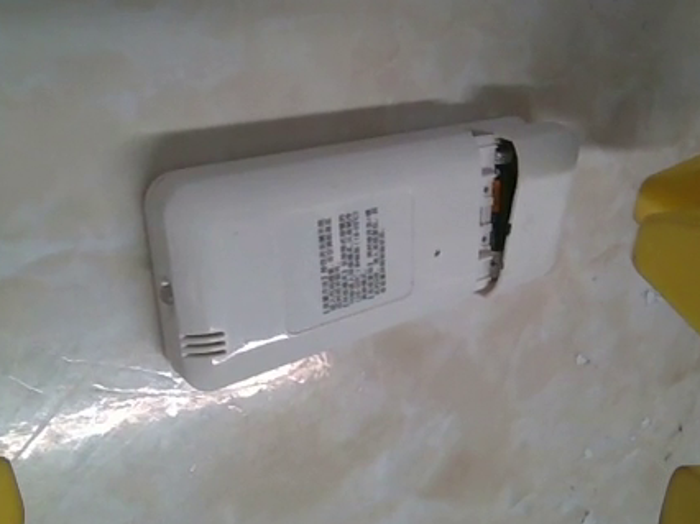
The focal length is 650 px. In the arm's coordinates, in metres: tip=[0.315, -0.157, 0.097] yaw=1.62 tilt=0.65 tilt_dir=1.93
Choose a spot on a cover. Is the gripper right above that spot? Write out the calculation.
Cover: pixel (528, 179)
Where the gripper would land: (146, 329)
Gap right in the image ≈ 0.118 m
Gap up in the image ≈ 0.028 m
Image right, in the arm's axes = (cos(yaw), sin(yaw)) = (cos(1.62), sin(1.62)) = (-0.049, 0.999)
Image up, in the arm's axes = (-sin(yaw), cos(yaw)) = (-0.999, -0.049)
Move = gap right · image right + gap up · image up = 0.118 · (-0.049, 0.999) + 0.028 · (-0.999, -0.049) = (-0.034, 0.117) m
Goal = tip + move = (0.315, -0.157) + (-0.034, 0.117) = (0.281, -0.040) m
Distance to move = √((-0.034)² + 0.117²) = 0.122 m
Lined up (within 0.02 m)? 0.122 ≥ 0.02, so no
